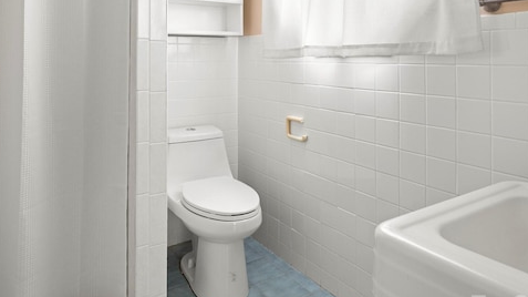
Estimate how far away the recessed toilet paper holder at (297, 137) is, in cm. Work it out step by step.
Opposite edges: (297, 116), (297, 141)
Real size ≈ 13.3 cm
Size in pixels = 141 − 116 = 25 px
Focal length ≈ 390 px
Depth = focal length × real size / size in pixels = 390 × 13.3 / 25 = 207.5 cm
